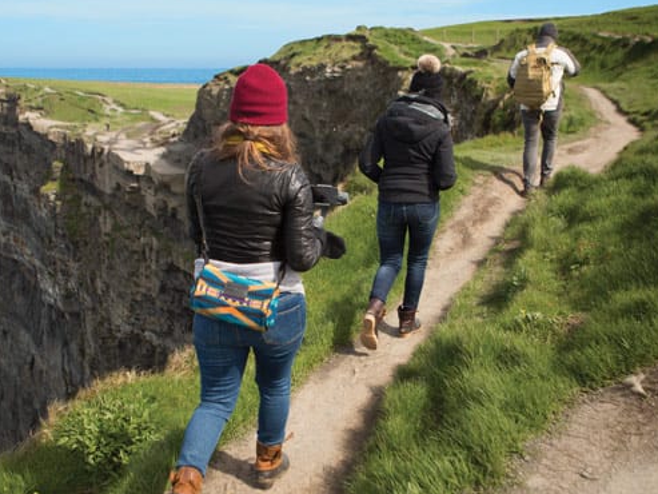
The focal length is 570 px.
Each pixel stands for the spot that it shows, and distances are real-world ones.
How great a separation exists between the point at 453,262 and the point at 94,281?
32.7 meters

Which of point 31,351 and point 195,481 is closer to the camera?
point 195,481

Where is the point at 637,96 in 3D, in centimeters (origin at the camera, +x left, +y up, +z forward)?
(-1317, 650, 2586)

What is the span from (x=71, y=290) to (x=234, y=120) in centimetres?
4005

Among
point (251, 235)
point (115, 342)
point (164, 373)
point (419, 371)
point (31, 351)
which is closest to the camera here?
point (251, 235)

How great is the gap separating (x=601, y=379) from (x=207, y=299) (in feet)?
11.2

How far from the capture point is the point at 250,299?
4155 millimetres

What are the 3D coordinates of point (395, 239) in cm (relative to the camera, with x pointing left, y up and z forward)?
(-85, 10, 755)

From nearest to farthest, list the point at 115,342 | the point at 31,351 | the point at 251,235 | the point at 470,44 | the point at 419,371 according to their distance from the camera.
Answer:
1. the point at 251,235
2. the point at 419,371
3. the point at 115,342
4. the point at 31,351
5. the point at 470,44

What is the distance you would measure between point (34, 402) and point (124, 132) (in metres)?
22.8

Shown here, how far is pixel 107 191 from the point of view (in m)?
35.8

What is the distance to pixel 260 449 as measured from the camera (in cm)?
515

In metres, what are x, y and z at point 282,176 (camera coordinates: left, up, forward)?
(0.34, 0.51, 4.12)

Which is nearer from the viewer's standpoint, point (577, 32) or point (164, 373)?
point (164, 373)

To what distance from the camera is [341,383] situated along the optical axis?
710 centimetres

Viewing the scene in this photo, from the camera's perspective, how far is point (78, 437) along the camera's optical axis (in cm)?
591

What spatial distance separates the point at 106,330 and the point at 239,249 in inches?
1430

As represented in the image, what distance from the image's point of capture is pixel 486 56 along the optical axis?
3865 cm

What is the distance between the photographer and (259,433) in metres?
5.06

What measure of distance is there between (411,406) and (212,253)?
2515mm

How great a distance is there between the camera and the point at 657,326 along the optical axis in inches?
213

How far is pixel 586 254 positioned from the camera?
8250 millimetres

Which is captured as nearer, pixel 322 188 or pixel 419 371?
pixel 322 188
